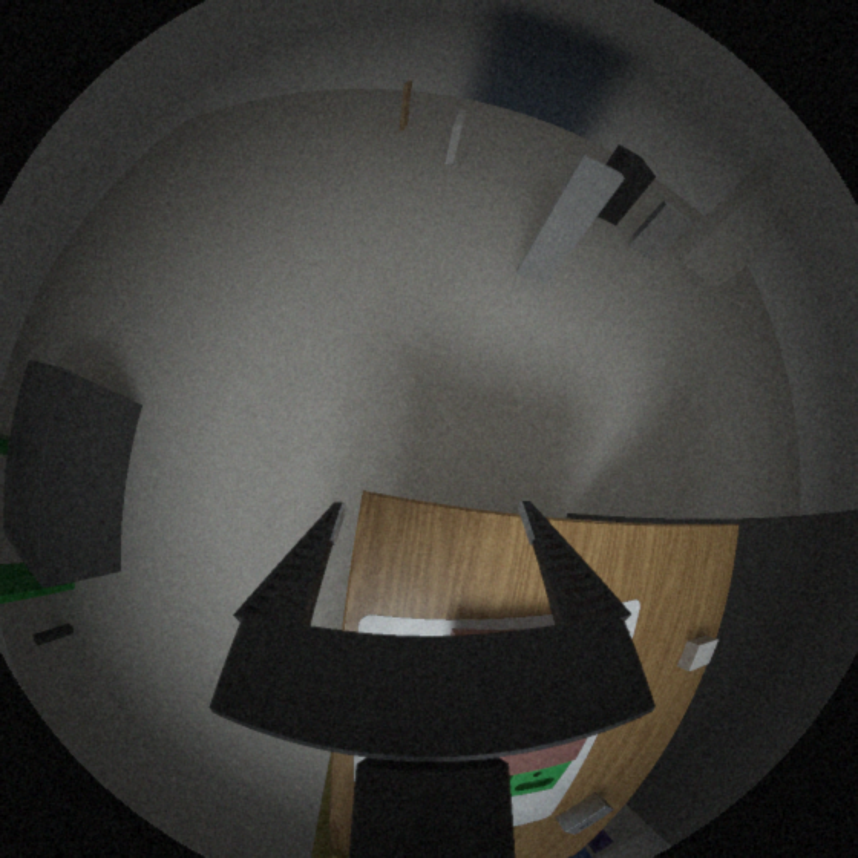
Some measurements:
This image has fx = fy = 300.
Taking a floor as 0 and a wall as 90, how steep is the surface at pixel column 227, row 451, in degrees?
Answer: 0
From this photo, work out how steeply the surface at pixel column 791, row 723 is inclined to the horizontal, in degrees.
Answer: 90
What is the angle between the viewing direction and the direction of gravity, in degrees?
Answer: 14
